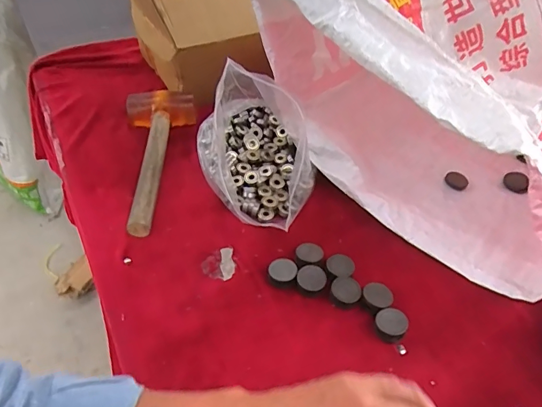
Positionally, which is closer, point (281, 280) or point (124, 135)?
point (281, 280)

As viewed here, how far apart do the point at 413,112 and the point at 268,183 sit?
0.317 m

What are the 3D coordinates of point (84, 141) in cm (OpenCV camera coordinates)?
(-29.8, -9.9, 67.6)

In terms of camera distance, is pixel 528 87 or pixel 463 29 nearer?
pixel 463 29

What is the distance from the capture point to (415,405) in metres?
0.295

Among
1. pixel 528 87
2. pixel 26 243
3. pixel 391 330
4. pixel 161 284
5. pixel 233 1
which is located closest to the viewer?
pixel 391 330

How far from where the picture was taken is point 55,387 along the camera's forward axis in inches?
12.59

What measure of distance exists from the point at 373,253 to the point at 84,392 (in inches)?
13.78

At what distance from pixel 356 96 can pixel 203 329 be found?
0.459 m

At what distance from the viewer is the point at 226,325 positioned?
0.454 m

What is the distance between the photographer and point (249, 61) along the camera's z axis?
74.6 centimetres

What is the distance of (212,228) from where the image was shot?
552 millimetres

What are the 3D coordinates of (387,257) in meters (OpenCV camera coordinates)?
(0.145, 0.067, 0.526)

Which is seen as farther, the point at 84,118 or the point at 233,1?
the point at 233,1

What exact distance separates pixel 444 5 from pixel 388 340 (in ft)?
1.455

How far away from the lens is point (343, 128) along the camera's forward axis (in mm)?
653

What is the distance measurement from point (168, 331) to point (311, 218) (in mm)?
224

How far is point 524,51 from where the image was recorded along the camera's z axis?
614 mm

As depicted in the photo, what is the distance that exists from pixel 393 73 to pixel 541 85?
32.5cm

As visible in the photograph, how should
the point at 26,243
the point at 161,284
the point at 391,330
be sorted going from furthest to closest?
the point at 26,243 → the point at 161,284 → the point at 391,330

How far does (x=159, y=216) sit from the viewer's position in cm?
56.8

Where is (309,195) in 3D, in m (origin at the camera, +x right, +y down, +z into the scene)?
(0.053, -0.011, 0.579)

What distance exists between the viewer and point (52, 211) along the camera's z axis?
152.9 centimetres
